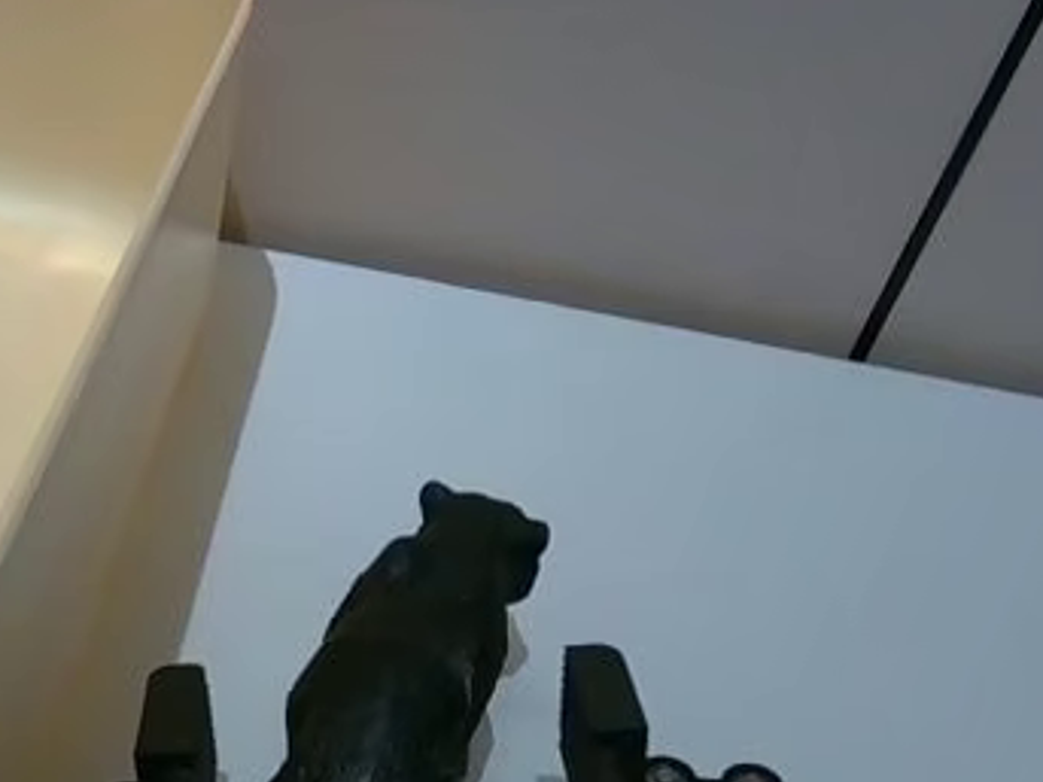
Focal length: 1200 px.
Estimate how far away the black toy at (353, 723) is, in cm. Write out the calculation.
Physical size ≈ 2.7 cm
Endpoints: (286, 701), (467, 762)
Size in the image = √((467 - 286)² + (762 - 701)²) = 191 px
Depth = focal length · physical size / size in the image = 1200 · 2.7 / 191 = 17.0 cm
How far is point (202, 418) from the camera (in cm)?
25.2
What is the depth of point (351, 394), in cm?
26.3
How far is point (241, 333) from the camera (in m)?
0.272
